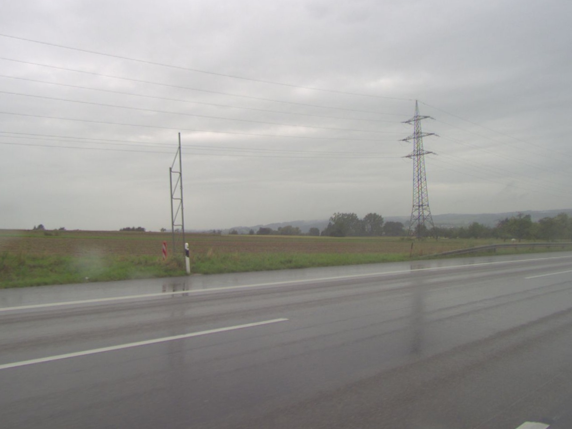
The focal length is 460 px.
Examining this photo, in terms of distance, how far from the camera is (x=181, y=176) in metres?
17.6

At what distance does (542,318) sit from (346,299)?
11.7ft

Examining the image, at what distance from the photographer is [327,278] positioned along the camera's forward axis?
15.1 meters

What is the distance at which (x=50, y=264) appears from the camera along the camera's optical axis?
15032 millimetres

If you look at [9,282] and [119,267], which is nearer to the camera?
[9,282]

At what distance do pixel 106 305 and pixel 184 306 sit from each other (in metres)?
1.55

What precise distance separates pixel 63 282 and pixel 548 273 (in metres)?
16.8

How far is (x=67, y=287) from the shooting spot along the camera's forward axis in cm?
1162

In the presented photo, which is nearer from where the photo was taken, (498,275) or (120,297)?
(120,297)

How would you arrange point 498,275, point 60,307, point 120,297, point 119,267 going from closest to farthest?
point 60,307
point 120,297
point 119,267
point 498,275

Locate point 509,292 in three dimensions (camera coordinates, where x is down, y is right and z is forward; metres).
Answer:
(1.86, 5.42, 12.05)

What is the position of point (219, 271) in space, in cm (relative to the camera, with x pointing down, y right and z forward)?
(201, -242, 1663)

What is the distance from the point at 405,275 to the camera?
1656 cm

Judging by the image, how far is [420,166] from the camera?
2.31 metres

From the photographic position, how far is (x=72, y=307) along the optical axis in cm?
840

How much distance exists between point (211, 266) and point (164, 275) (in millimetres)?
2444

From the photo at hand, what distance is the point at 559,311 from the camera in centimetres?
931

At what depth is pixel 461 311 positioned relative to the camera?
9.12m

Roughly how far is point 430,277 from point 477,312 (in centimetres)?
685

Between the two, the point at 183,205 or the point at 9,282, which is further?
the point at 183,205

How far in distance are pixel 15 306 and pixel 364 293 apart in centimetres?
771

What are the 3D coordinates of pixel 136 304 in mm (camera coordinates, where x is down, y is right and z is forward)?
(1750, -3034, 9015)

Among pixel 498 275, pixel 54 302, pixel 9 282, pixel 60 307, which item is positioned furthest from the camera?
pixel 498 275
